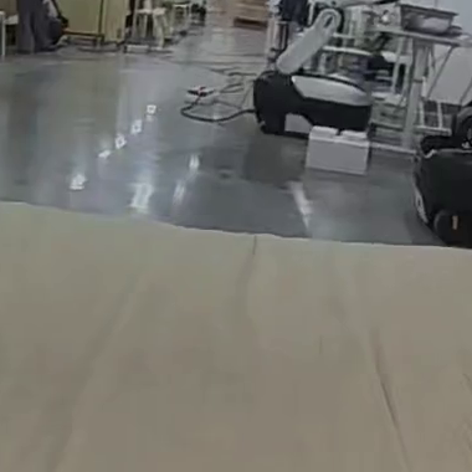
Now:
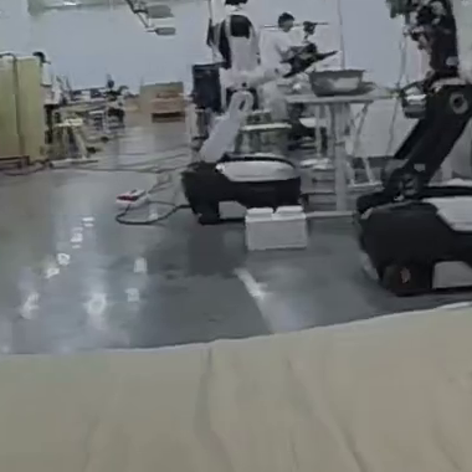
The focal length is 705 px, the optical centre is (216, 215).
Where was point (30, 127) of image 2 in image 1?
[112, 8]
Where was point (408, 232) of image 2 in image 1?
[466, 182]
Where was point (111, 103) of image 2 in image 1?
[196, 0]
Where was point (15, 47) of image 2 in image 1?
out of view
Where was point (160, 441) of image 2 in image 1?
[191, 313]
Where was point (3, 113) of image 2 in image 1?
out of view
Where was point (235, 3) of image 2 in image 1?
out of view
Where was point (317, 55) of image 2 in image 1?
out of view
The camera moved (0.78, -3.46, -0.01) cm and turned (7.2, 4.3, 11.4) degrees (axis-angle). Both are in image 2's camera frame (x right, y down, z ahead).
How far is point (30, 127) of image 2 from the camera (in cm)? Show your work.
Match in image 1: (112, 8)
Lens distortion: too large to triangulate
Depth ≈ 732.3 cm
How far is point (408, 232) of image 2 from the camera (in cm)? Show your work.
Match in image 1: (466, 182)
Lens distortion: too large to triangulate
Depth ≈ 253.6 cm
